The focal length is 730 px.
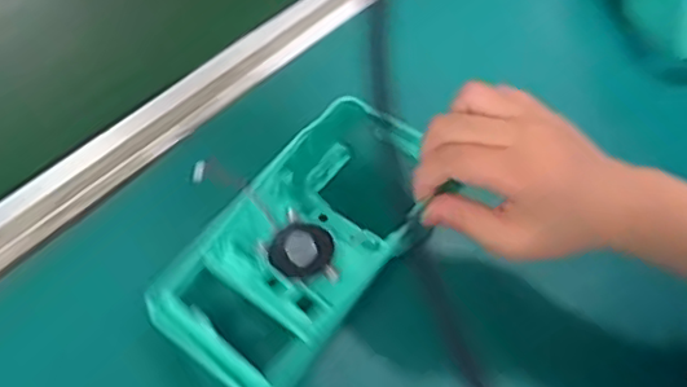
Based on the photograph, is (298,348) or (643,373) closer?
(298,348)

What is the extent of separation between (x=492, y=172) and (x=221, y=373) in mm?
161

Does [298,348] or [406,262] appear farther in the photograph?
[406,262]

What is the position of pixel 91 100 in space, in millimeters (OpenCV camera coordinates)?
(-252, -91, 690)

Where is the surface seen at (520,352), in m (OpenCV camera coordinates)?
(0.094, 0.086, 0.444)

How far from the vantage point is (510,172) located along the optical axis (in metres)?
0.37

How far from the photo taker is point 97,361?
40.4cm

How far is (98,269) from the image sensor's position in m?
0.42

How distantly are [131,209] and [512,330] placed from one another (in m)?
0.23

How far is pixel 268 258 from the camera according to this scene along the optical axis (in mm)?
392

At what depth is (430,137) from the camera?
38.4cm

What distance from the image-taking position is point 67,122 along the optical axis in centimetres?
67.9

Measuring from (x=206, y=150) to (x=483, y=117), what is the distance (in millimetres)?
174

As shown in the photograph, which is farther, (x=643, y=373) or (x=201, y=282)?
(x=643, y=373)

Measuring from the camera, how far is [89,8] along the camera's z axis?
0.68 m

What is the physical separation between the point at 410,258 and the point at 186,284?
5.33 inches

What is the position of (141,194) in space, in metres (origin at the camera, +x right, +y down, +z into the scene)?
(-0.125, 0.001, 0.438)

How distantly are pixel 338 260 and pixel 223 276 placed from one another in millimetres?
62

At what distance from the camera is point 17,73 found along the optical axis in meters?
0.64

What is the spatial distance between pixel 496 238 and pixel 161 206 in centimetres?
19.5

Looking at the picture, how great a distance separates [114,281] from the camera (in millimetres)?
420
